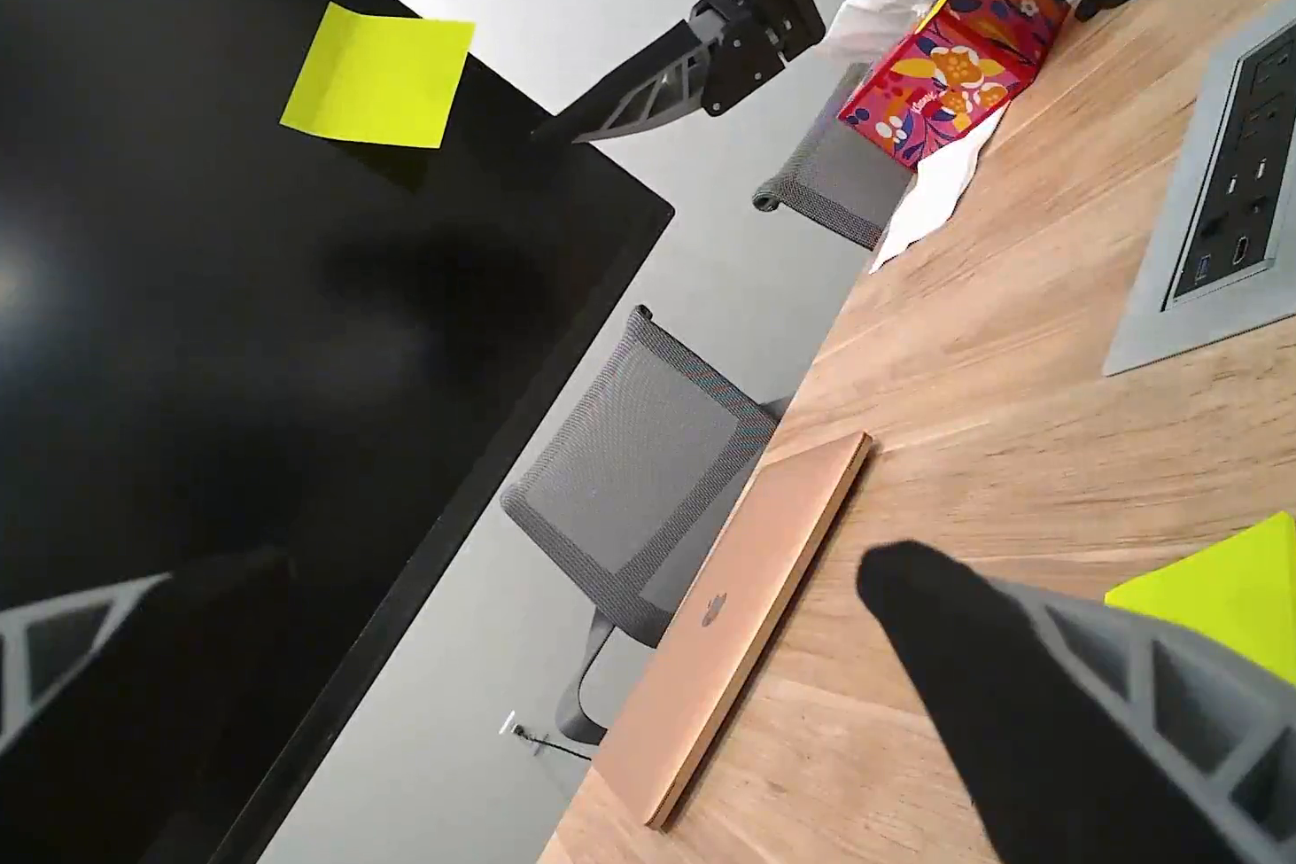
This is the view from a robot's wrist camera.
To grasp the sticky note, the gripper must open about 7.7 cm.
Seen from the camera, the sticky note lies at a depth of 40.1 cm.
